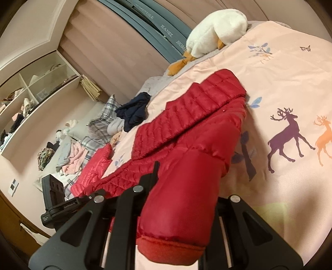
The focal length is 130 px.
depth from camera for point <216, 62>
Options: 28.4 cm | 54.8 cm
54.8 cm

is point <175, 86> behind point <123, 196> depth-wise
Options: Yes | No
Yes

How far apart, point to point, are the white plush goose @ <216, 35> and point <98, 50>?
Options: 15.2 cm | 32.7 cm | 70.1 cm | 150.3 cm
150.3 cm

how about the white plush goose @ <216, 35>, is it farther than 30 cm from the camera
Options: Yes | No
Yes

